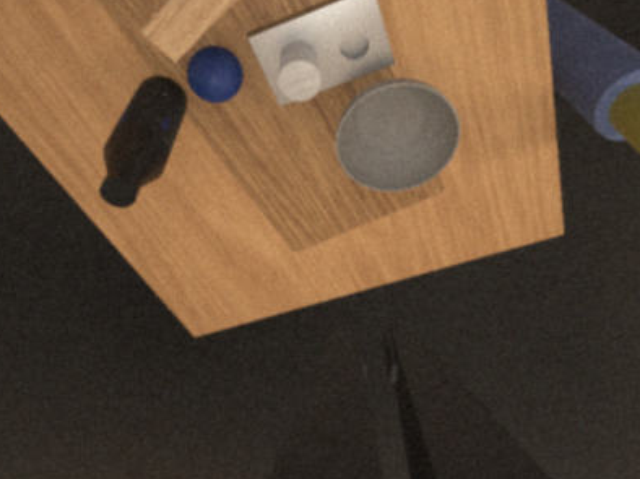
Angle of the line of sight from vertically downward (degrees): 42 degrees
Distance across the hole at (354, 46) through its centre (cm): 3 cm
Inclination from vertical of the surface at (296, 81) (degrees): 90 degrees
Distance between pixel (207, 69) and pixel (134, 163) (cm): 12 cm
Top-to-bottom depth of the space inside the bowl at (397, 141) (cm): 5 cm
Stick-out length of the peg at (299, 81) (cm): 5 cm
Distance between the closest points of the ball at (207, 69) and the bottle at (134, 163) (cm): 2 cm
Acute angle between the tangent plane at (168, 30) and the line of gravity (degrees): 90 degrees
